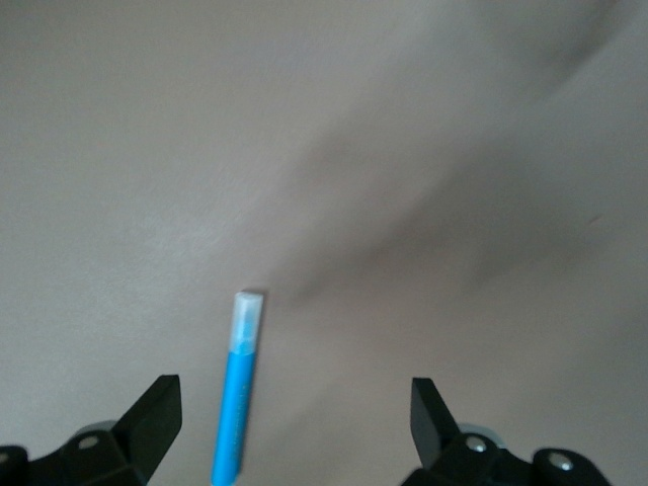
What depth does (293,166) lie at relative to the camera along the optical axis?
229 millimetres

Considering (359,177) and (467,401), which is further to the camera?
(467,401)

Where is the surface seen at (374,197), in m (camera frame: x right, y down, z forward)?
(0.028, -0.028, 0.232)

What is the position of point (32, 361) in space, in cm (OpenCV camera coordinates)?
(-18.9, 7.5, 24.9)

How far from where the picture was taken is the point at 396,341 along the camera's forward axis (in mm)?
247

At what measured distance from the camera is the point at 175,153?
0.23m

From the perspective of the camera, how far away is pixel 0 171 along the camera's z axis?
9.04 inches

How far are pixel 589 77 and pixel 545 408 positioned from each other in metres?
0.21

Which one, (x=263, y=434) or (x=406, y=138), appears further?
(x=263, y=434)

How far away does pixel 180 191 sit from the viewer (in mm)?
232

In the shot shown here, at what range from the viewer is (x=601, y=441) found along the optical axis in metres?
0.26

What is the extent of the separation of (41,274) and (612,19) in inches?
14.38

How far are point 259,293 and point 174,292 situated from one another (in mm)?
53

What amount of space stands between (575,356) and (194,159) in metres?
0.27

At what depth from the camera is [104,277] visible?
0.24 meters

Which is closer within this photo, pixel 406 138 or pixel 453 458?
pixel 453 458

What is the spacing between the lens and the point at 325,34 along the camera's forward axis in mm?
217

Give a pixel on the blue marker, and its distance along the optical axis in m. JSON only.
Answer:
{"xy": [236, 410], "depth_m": 0.246}
